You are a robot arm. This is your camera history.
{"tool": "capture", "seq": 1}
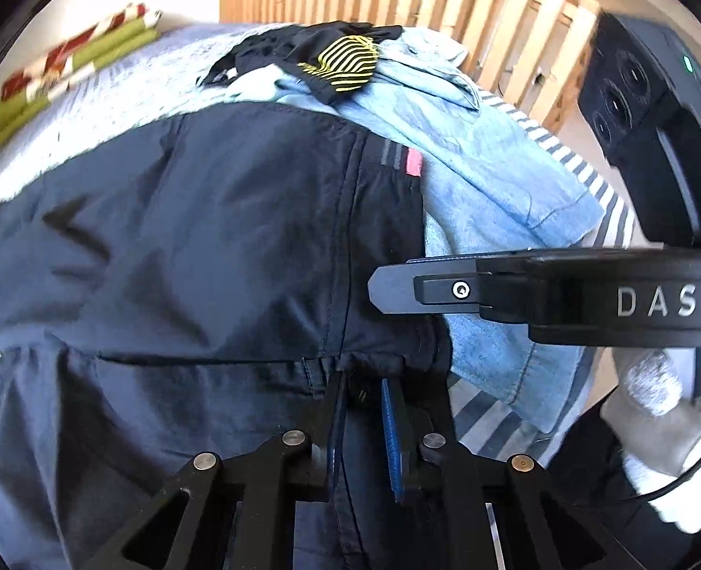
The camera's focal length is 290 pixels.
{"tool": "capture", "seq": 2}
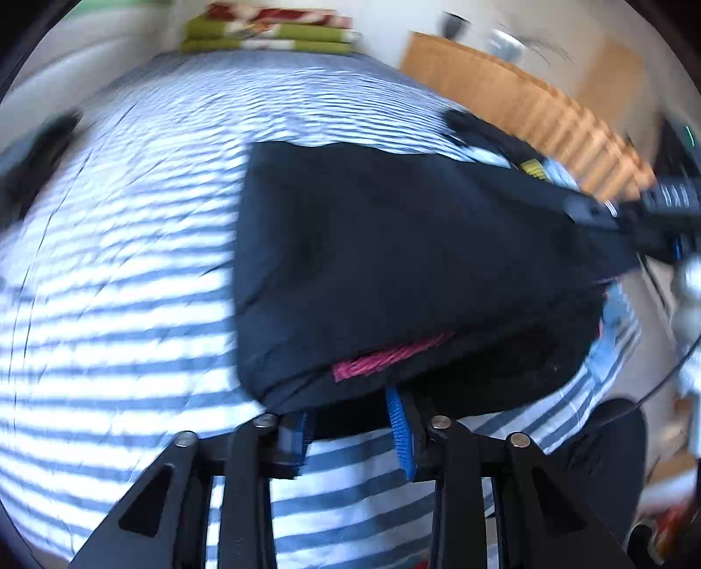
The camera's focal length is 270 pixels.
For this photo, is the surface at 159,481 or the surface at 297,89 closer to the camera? the surface at 159,481
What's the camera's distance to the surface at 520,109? I'd estimate 0.611 meters.
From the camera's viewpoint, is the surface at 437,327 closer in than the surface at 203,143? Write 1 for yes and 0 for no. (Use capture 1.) 1
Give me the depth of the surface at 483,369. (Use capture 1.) Looks like 0.137 meters.
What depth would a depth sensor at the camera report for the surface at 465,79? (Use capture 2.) Depth: 0.777 meters.
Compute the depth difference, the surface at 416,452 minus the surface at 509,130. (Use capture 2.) Something like -0.624 meters.
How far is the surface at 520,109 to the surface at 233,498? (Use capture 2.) The distance is about 1.072 meters.
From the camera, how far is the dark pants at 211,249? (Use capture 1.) Maybe 0.141 meters.
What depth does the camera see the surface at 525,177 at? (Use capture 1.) Its depth is about 0.226 meters.
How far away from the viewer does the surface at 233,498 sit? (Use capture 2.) Somewhere near 0.044 meters.
